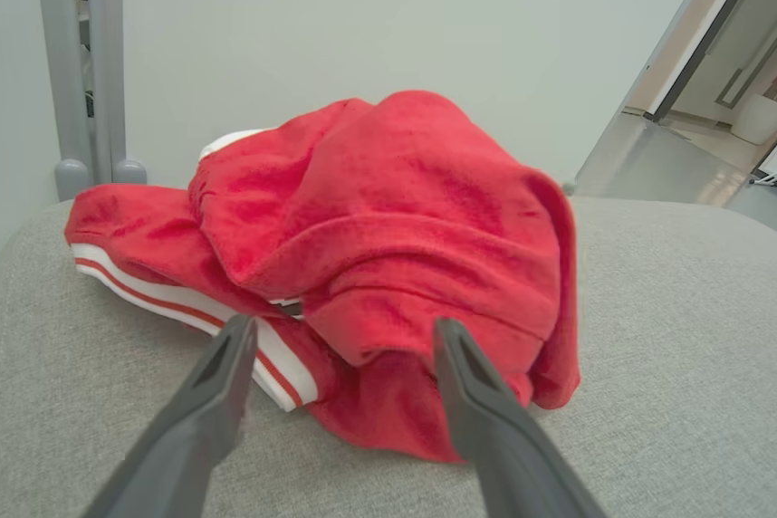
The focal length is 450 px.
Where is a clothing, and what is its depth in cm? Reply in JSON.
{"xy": [383, 213], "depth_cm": 12.3}
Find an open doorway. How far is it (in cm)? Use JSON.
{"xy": [735, 85], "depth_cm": 318.7}
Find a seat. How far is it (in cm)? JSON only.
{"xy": [654, 421], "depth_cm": 23.8}
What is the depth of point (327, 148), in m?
0.14
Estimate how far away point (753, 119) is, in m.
3.32
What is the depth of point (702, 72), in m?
2.98
